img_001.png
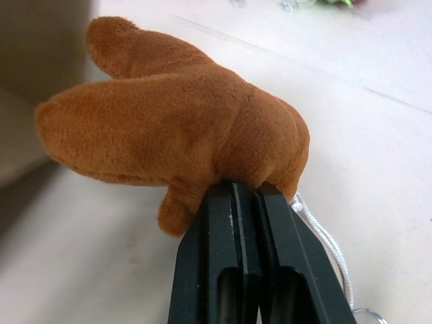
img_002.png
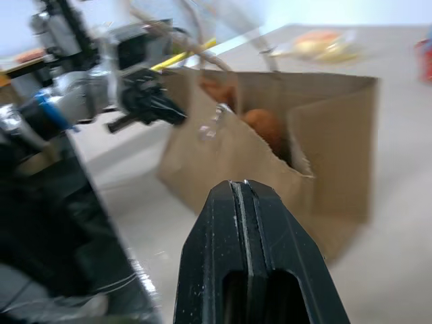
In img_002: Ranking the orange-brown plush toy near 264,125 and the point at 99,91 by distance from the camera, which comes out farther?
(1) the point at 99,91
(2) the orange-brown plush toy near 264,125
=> 1
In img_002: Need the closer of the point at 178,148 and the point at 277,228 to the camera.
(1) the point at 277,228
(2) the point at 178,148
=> 1
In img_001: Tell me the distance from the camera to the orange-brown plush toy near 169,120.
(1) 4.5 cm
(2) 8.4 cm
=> 2
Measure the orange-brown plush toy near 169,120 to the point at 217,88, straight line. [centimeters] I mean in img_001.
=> 1.9 cm
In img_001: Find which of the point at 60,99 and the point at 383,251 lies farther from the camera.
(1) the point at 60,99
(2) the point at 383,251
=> 2
